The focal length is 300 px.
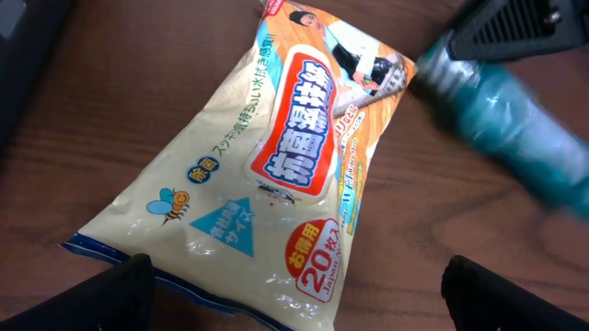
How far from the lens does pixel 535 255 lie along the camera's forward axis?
0.225m

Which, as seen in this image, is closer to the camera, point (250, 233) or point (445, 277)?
point (445, 277)

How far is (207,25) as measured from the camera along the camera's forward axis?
0.244 m

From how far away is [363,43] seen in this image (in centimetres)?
21.7

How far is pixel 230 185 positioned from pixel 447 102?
182 millimetres

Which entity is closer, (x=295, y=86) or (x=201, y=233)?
(x=201, y=233)

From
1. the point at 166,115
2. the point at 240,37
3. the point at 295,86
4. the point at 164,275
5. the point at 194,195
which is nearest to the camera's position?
the point at 164,275

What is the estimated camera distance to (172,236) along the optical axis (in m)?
0.137

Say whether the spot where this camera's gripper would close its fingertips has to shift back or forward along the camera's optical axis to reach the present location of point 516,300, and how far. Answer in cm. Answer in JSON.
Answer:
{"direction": "back", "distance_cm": 3.1}

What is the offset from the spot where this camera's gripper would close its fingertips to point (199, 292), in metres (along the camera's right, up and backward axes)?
(-0.042, -0.022, -0.036)

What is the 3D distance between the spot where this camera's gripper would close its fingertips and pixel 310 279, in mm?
50

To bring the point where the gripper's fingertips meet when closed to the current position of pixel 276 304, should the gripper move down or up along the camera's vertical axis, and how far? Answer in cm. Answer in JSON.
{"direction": "down", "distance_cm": 2.8}

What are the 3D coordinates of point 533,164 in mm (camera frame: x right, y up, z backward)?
(179, 2, -224)

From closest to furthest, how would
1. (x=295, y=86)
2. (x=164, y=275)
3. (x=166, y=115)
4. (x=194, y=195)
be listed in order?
1. (x=164, y=275)
2. (x=194, y=195)
3. (x=295, y=86)
4. (x=166, y=115)

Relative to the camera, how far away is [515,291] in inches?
2.65

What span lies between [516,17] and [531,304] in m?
0.197

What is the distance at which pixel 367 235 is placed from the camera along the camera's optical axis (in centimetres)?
20.2

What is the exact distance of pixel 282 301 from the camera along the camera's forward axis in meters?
0.134

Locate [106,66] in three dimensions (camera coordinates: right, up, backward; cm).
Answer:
(-13.5, 7.1, -20.9)

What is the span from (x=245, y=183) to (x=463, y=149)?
19.3 cm

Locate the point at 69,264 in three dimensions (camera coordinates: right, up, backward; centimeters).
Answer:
(-12.2, -5.3, -15.9)

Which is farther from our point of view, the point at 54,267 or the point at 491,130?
the point at 491,130

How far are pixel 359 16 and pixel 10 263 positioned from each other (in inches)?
12.49

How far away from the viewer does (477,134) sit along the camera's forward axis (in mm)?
227

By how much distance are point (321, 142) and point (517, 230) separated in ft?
0.591

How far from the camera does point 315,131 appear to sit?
17.3 cm

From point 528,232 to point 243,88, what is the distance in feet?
0.793
